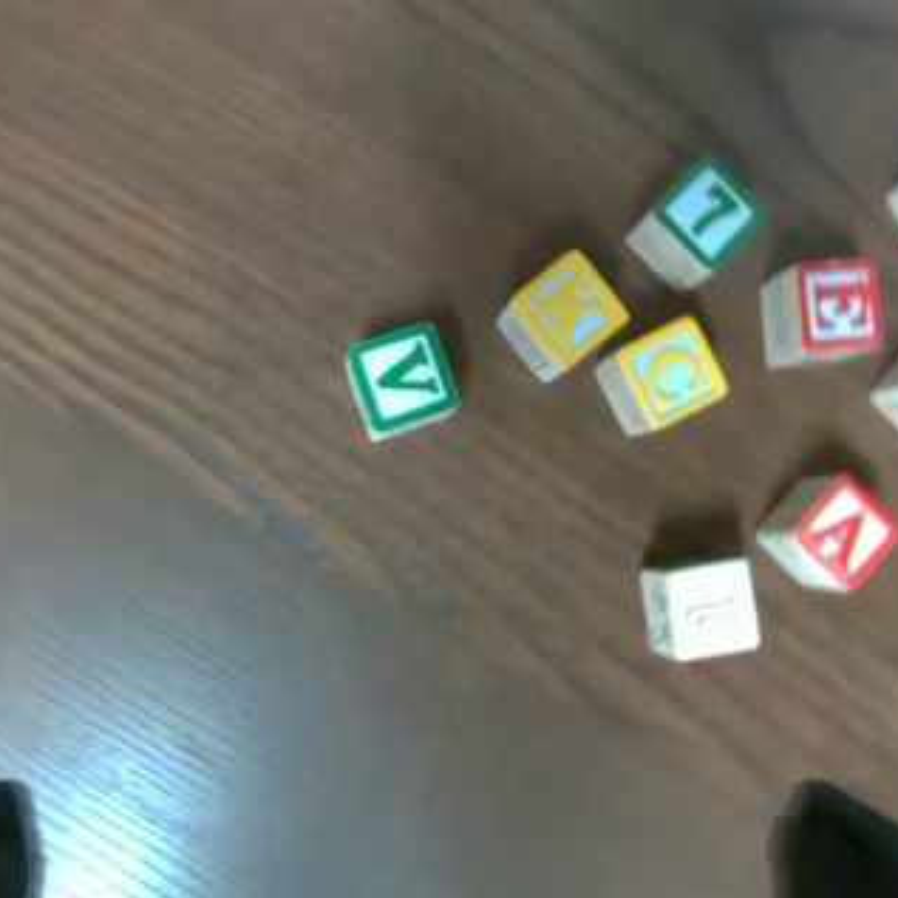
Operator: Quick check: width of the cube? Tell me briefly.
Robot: About 40 mm across.
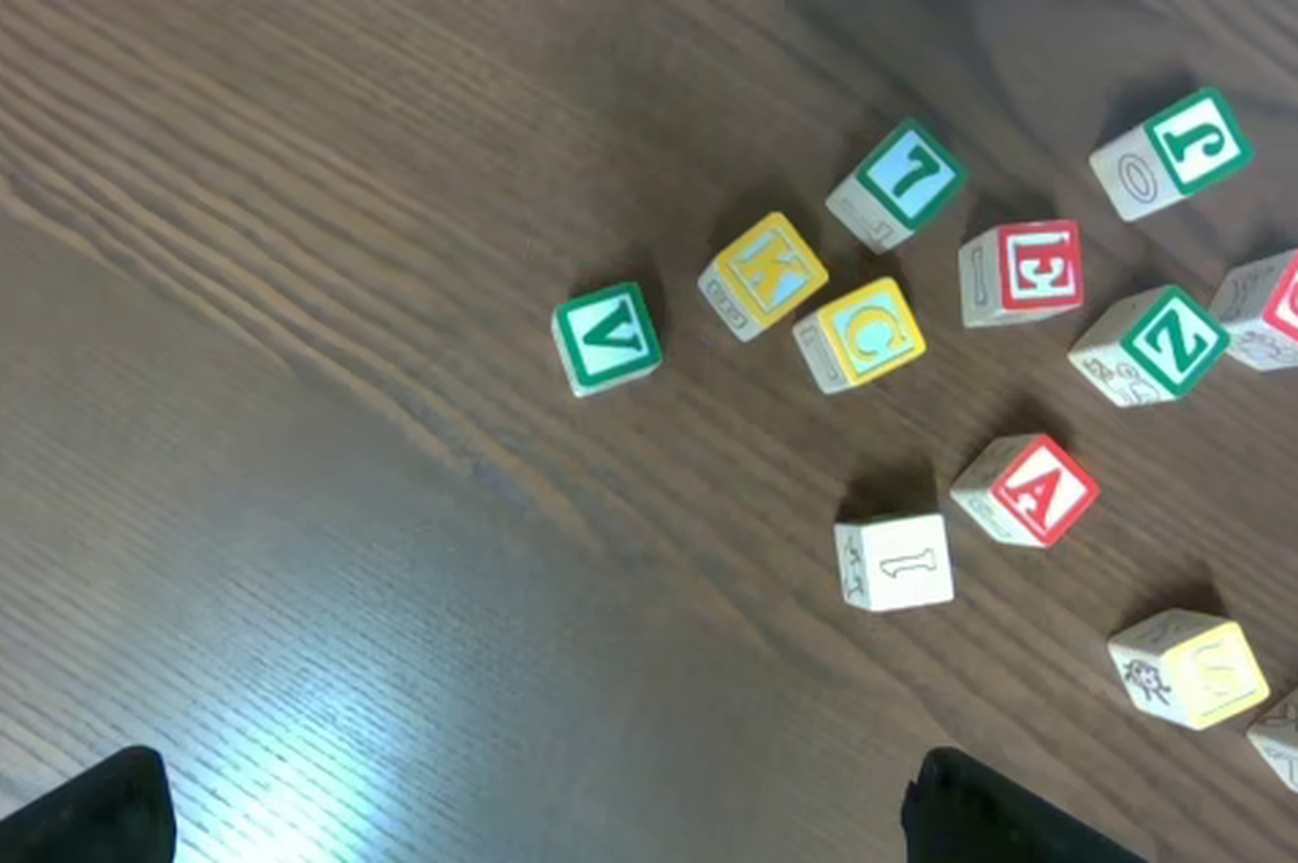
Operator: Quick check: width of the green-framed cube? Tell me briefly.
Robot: About 33 mm across.
